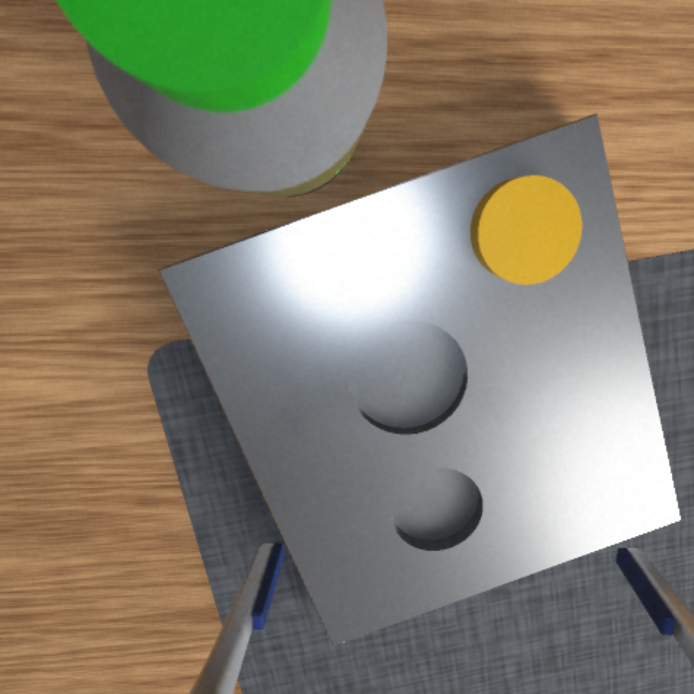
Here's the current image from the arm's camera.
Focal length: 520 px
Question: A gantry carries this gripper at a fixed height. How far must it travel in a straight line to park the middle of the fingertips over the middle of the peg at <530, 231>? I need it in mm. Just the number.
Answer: 83

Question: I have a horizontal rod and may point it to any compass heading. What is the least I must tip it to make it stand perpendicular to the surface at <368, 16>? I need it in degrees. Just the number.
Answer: 27

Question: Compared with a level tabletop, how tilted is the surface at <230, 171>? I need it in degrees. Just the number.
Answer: 63

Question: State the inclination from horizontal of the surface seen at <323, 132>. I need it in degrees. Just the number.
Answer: 63

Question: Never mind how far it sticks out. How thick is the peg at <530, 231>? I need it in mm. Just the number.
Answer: 31

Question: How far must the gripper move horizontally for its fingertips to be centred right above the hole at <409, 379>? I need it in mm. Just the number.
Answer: 32

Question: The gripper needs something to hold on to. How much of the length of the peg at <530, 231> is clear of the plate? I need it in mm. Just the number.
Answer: 9

